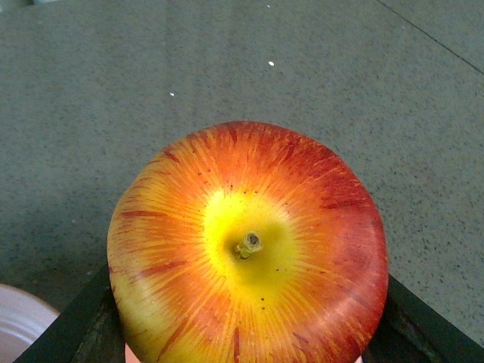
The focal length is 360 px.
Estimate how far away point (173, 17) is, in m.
0.45
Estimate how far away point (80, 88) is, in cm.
35.5
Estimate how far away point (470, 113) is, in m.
0.38
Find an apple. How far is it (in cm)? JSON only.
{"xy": [248, 256], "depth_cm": 7.7}
